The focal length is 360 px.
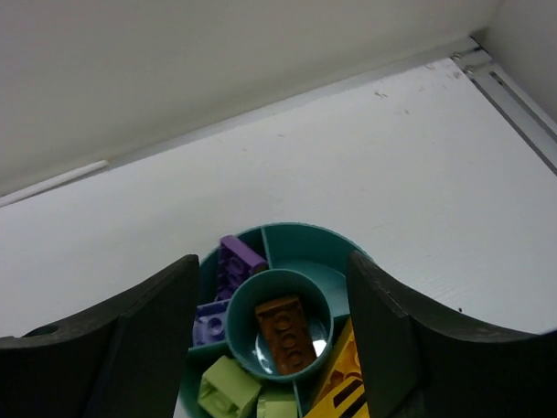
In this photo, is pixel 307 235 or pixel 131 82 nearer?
pixel 307 235

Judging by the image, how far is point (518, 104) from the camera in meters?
0.430

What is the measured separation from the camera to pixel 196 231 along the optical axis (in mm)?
377

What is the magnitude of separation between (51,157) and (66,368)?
1.480ft

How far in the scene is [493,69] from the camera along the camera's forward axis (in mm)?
462

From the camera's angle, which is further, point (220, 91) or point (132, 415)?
point (220, 91)

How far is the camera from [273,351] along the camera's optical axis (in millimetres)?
226

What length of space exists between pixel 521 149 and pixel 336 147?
0.198 m

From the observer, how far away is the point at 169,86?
1.354ft

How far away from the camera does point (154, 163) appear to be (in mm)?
429

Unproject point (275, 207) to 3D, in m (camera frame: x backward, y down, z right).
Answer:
(-0.380, -0.002, -0.003)

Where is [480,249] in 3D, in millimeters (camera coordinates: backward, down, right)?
(-333, 38, 189)

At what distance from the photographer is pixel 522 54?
0.447 metres

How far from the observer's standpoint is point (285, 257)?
291mm

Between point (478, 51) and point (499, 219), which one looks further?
point (478, 51)

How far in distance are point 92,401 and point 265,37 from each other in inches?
16.02

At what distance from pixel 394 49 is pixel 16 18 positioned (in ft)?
1.363

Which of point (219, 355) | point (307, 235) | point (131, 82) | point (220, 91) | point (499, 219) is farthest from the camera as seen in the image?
point (220, 91)

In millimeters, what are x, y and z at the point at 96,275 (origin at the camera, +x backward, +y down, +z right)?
(-366, 67, -184)

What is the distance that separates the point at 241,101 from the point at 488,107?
0.297m

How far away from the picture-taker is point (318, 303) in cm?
22.4

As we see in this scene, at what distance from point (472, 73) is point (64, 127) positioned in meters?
0.499

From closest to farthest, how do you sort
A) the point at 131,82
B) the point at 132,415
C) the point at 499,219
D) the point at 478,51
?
the point at 132,415 < the point at 499,219 < the point at 131,82 < the point at 478,51
